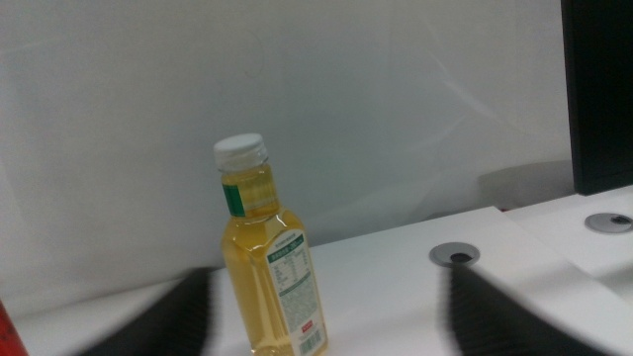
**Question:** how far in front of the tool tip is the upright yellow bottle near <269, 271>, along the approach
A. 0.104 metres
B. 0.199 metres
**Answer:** B.

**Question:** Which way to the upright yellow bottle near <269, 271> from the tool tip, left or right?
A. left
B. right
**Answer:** A.

